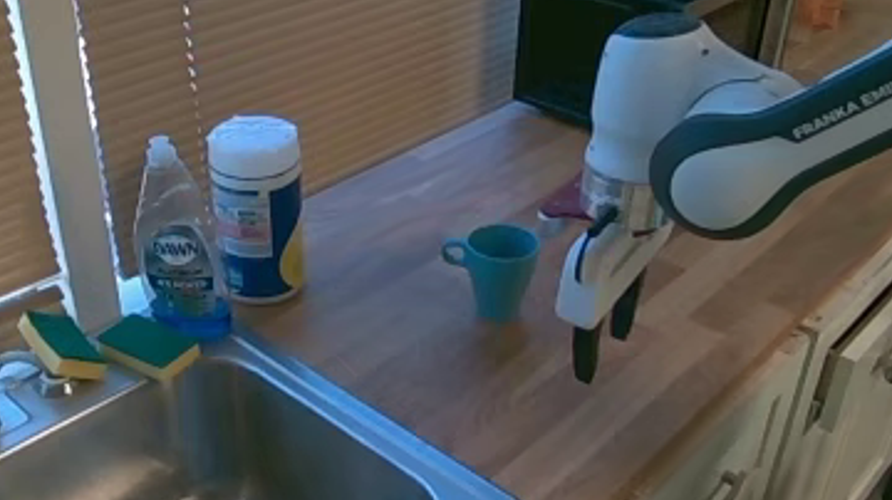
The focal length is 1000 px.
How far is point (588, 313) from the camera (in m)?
0.87
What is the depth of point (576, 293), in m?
0.87
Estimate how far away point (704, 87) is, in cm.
80.9
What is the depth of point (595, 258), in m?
0.85
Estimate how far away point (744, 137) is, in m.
0.71
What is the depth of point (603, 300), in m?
0.89
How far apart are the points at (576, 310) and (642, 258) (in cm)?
11.7
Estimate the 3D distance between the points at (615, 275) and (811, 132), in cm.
24.4
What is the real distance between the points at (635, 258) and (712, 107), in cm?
20.6
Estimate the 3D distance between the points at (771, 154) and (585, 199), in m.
0.21
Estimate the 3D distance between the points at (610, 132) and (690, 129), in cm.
11.3
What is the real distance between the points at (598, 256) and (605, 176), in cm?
7.0
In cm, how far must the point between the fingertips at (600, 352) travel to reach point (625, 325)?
4.3
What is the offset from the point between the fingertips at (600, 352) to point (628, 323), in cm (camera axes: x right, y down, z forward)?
3.1, -2.9, 1.4
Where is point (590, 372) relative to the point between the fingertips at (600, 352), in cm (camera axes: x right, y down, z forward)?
-2.1, 1.4, -4.4
